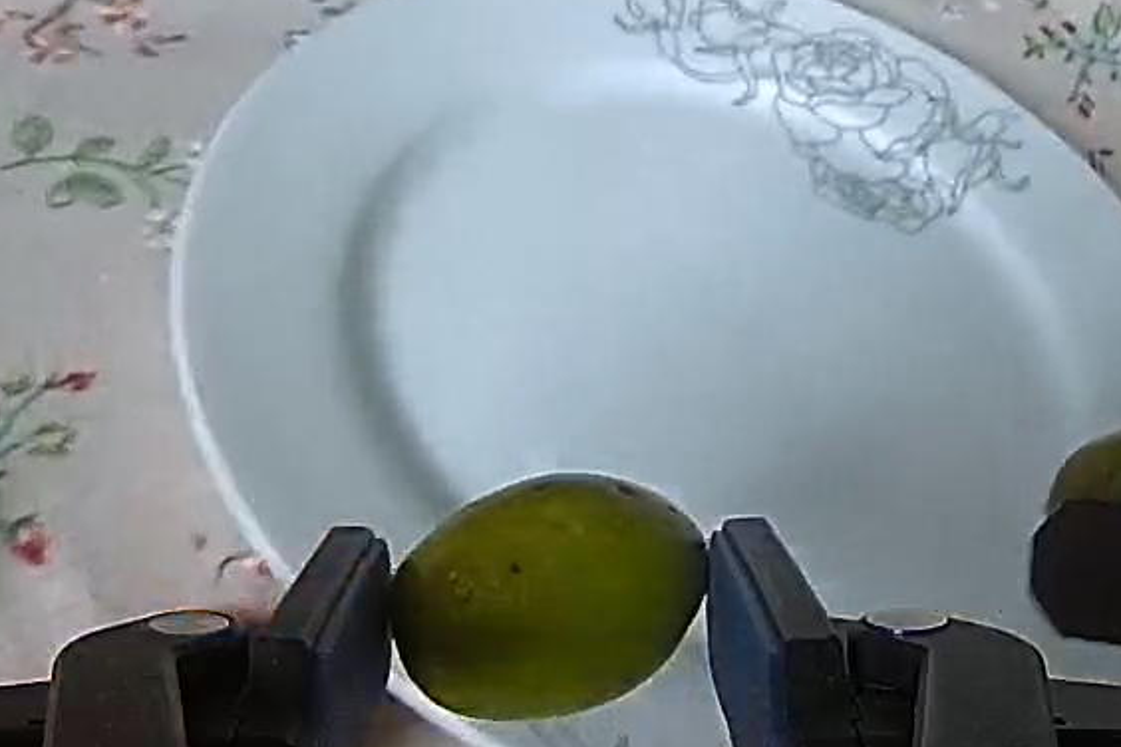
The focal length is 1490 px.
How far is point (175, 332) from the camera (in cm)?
23.7
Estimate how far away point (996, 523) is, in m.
0.26
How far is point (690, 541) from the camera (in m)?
0.15
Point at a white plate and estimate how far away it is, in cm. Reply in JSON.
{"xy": [694, 233], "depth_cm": 29.7}
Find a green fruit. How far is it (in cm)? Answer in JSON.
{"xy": [551, 591], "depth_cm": 14.1}
